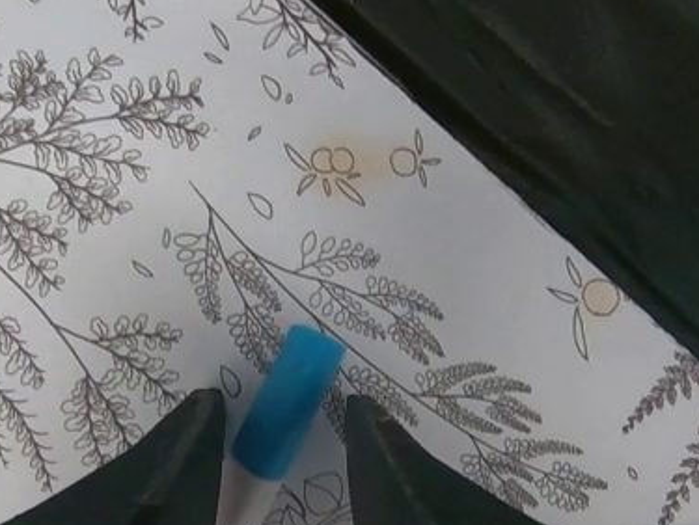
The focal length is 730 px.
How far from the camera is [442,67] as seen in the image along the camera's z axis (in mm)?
156

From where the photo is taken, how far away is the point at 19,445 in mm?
143

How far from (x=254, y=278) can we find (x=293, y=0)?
0.183ft

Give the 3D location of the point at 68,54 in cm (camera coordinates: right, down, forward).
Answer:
(-5.5, -4.1, 14.2)

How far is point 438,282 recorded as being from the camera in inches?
6.14

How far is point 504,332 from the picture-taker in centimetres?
15.9

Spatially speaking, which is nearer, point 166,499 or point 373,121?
point 166,499

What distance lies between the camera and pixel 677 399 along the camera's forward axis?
166 mm

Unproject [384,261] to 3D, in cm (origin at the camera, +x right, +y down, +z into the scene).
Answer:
(0.7, 0.0, 15.4)

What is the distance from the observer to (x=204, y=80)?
0.147 metres

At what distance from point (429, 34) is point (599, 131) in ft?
0.136

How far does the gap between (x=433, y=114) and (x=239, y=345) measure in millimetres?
63

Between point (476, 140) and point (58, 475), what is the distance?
4.41 inches

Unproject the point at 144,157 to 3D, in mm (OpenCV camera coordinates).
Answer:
(-41, -21, 145)

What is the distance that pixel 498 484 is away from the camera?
0.160 metres

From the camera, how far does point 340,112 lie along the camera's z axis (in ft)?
0.497

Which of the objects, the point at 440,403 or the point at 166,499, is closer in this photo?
the point at 166,499

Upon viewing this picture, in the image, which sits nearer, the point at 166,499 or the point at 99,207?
the point at 166,499

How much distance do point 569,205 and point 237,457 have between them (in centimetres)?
8.8

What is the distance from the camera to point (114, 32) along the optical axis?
0.471 feet
